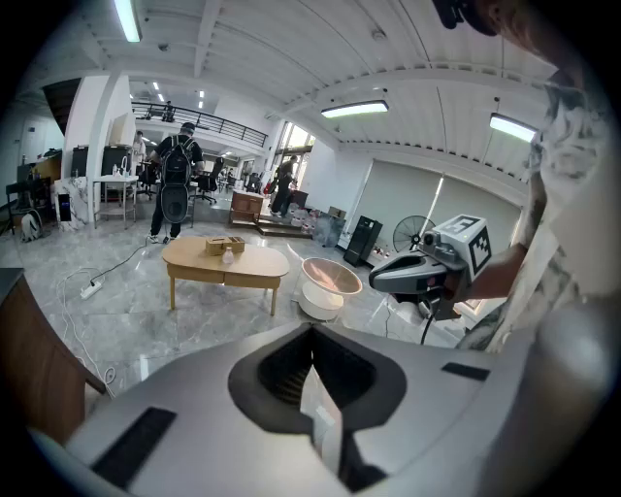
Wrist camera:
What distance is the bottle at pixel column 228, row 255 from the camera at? 1.00 m
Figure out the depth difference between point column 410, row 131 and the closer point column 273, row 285 0.94 m
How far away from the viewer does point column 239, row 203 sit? 2.83 m
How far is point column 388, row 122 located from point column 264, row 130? 8.83 m
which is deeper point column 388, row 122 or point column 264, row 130 Point column 264, row 130
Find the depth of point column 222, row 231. 2.67 m
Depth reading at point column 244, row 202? 2.89 m
